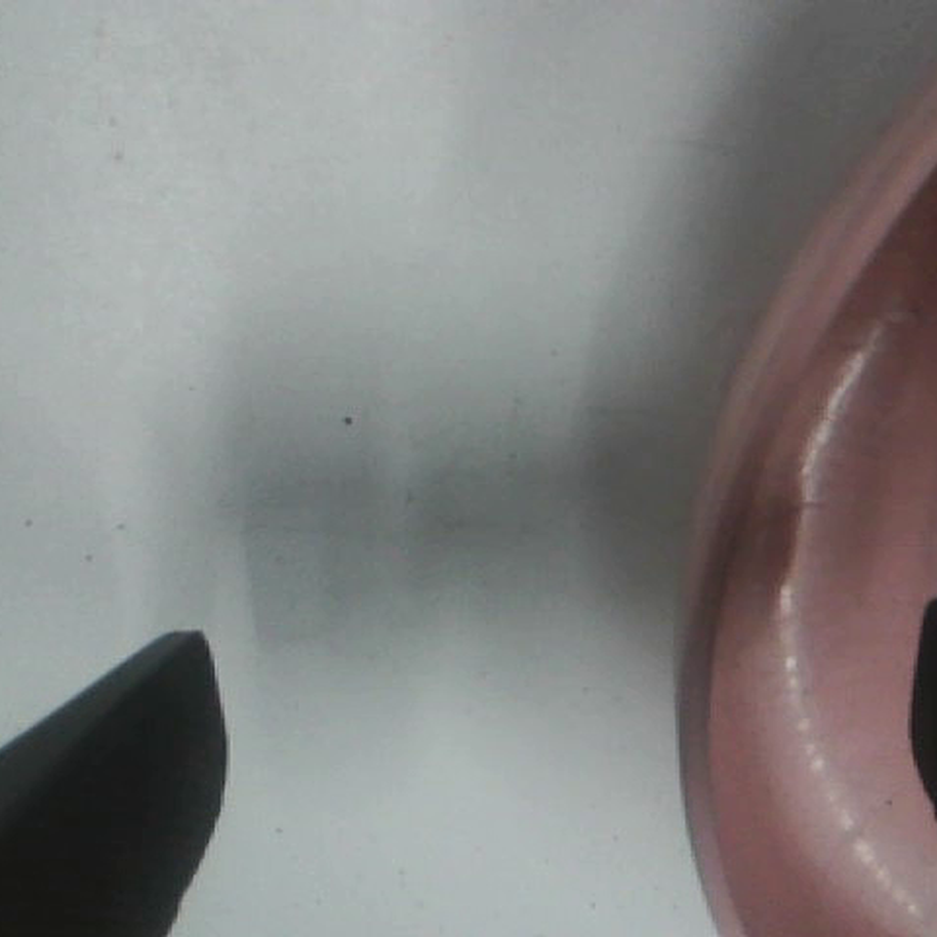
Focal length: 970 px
Input: Measure the gap from the fingertips to the glossy round pink plate at <863, 490>. [m]
Output: Roughly 0.050 m
